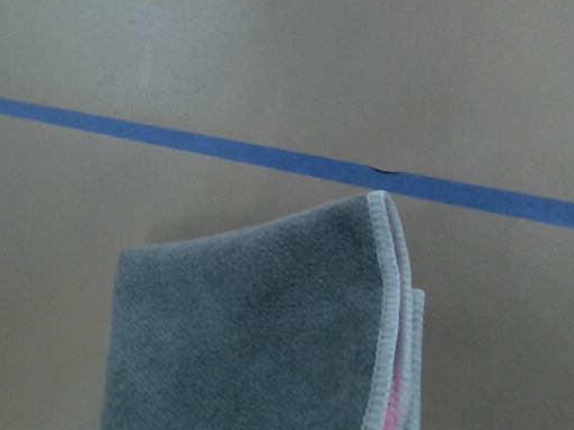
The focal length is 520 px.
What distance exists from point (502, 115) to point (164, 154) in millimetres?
163

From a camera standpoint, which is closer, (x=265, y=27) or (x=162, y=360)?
(x=162, y=360)

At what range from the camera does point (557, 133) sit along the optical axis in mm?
203

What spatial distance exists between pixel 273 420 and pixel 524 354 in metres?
0.10

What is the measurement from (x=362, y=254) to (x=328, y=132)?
0.07 metres

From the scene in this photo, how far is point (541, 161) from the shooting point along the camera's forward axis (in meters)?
0.20

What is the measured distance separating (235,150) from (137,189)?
0.06 metres

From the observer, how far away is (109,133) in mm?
286

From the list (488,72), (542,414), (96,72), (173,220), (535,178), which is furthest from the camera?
(96,72)

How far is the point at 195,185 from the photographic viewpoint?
0.841 ft

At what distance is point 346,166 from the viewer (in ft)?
0.76

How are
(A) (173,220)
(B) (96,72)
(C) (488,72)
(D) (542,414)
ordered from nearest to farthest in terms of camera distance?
(D) (542,414) < (C) (488,72) < (A) (173,220) < (B) (96,72)

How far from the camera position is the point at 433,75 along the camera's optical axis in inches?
9.04

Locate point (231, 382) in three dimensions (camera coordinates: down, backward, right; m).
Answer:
(0.065, -0.205, -0.021)

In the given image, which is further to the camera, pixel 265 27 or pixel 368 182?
pixel 265 27

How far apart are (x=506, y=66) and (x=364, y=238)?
0.333ft

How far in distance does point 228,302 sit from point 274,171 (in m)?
0.07

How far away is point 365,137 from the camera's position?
0.761 feet

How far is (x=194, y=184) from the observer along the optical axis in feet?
0.84

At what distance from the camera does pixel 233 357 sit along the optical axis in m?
0.21

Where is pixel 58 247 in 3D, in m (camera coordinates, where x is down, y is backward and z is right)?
(0.016, -0.274, -0.117)

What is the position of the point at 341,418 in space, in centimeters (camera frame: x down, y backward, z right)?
(7.2, -18.5, 1.9)

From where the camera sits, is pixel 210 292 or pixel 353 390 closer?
pixel 353 390
